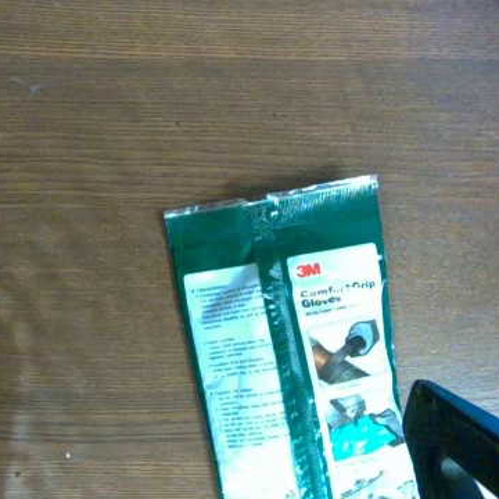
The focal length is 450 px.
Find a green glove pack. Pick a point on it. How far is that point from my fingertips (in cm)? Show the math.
Where the fingertips would meet: pixel (181, 409), depth: about 9.5 cm
Green glove pack: pixel (282, 272), depth: about 29.9 cm
Forward = object depth - fingertip depth = 29.9 - 9.5 = 20.4 cm
Right of the fingertips: about 6.5 cm
Down from the fingertips: about -1.9 cm
Total distance = sqrt(forward^2 + right^2 + down^2) = sqrt(20.4^2 + 6.5^2 + (-1.9)^2) = 21.5 cm
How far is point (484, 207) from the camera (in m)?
0.32
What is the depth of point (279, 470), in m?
0.29
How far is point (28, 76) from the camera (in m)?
0.32
